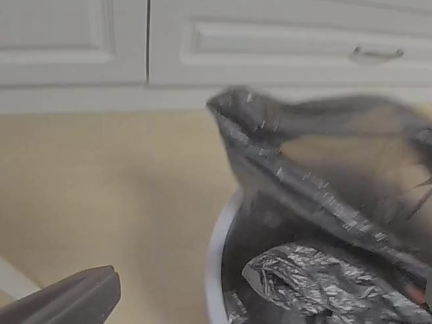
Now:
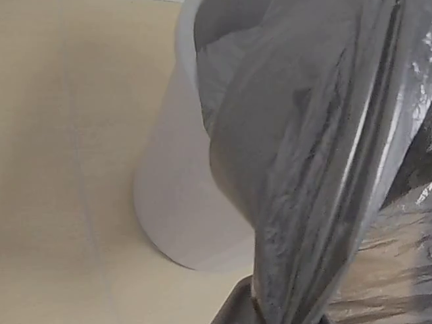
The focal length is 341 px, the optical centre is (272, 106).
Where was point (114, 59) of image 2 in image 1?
[196, 181]
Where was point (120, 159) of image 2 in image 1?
[199, 280]
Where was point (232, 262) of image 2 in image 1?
out of view
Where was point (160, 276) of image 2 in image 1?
out of view
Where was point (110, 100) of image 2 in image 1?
[192, 223]
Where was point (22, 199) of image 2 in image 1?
[117, 316]
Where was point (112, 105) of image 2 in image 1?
[194, 228]
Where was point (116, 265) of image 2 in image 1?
out of view
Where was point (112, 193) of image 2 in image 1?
[191, 312]
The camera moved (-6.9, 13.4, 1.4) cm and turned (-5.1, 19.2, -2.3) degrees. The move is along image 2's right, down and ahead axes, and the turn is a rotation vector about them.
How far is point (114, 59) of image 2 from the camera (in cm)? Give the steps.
Same point in image 1: (196, 181)
Lens distortion: too large to triangulate
Depth by eye ≈ 46.1 cm
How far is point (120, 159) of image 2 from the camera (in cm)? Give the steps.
Same point in image 1: (199, 280)
Lens distortion: too large to triangulate
Depth by eye ≈ 38.2 cm
